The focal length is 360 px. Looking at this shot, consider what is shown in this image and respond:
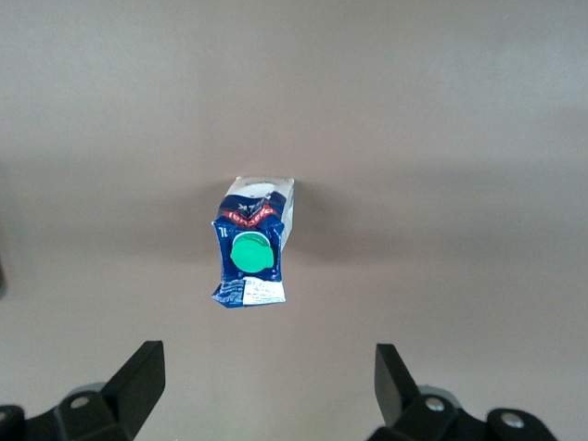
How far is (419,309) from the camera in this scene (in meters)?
0.523

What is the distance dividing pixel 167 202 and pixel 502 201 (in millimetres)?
444

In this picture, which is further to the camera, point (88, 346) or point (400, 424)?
point (88, 346)

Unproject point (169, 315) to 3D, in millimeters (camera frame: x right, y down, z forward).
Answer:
(-185, 141, 532)

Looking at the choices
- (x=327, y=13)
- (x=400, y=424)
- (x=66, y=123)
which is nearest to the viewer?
(x=400, y=424)

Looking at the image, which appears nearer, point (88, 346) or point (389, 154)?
point (389, 154)

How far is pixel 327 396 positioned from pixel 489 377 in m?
0.257

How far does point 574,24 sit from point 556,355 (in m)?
0.463

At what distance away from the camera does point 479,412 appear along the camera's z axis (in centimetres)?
58.1

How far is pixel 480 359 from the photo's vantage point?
0.548 metres

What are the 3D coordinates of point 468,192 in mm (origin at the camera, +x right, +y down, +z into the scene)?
(230, -37, 467)

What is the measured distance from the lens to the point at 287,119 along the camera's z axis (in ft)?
1.452

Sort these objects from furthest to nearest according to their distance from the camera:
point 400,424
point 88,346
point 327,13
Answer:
1. point 88,346
2. point 327,13
3. point 400,424

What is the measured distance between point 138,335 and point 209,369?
0.120 m

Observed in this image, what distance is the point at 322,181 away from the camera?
0.466m

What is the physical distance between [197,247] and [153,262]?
6.8 centimetres

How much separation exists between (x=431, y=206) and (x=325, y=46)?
24.1 centimetres

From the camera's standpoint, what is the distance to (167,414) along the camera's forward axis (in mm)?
592

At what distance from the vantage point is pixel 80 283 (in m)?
0.518

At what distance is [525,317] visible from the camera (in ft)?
1.720

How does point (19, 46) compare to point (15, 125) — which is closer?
point (19, 46)

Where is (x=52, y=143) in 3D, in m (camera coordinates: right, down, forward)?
(-0.307, -0.099, 0.455)

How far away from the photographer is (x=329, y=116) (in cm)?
44.1
